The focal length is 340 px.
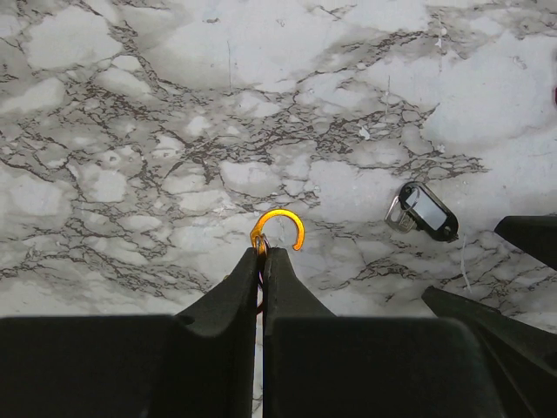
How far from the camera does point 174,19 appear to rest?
225 mm

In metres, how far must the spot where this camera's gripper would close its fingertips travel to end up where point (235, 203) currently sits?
0.08

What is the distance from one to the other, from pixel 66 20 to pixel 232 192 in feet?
0.51

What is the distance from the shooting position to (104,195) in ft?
0.71

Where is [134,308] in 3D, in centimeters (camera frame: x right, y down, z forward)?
(-9.4, 6.1, 21.6)

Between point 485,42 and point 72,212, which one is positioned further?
point 485,42

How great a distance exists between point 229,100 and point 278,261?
14.3 centimetres

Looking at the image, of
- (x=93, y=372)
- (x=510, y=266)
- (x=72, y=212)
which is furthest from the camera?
(x=510, y=266)

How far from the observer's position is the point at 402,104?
23.5 centimetres

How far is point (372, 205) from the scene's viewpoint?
23.1cm

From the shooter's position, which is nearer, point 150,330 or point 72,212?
point 150,330

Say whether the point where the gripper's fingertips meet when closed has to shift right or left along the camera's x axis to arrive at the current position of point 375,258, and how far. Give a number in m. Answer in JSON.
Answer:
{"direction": "right", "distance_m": 0.070}

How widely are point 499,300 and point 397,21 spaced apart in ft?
0.68

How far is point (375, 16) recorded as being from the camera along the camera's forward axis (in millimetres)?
236

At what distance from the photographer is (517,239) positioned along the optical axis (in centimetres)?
21.4

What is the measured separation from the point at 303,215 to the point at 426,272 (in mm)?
94

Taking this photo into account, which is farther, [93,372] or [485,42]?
[485,42]

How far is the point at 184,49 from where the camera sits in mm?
225

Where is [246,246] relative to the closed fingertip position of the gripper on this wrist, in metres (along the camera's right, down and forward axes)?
(-0.016, 0.003, 0.074)

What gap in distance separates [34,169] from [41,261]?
0.192 ft

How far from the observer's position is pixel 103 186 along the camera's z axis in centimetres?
21.7

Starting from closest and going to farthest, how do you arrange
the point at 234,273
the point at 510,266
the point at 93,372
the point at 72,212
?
the point at 93,372
the point at 234,273
the point at 72,212
the point at 510,266

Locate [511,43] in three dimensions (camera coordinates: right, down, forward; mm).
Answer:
(166, -123, 244)

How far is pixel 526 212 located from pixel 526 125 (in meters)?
0.06

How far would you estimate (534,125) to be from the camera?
9.56 inches

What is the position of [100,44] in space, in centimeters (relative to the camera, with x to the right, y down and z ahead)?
(-11.8, -11.0, 22.0)

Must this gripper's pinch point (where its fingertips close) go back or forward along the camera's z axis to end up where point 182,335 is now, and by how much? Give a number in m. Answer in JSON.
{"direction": "back", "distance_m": 0.112}
